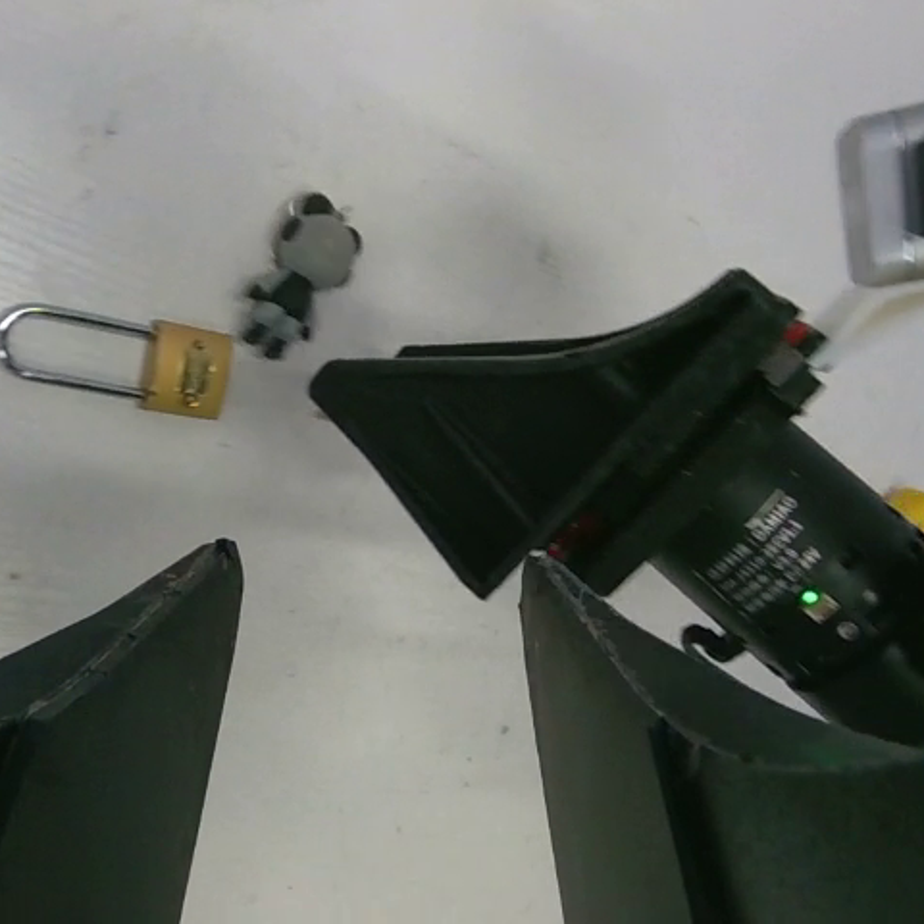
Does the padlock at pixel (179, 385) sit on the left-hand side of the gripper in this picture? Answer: yes
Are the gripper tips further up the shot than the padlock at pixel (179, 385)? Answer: no
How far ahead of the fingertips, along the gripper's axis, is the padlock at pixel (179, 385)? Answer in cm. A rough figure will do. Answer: 12
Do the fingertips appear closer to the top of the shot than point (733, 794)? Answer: yes
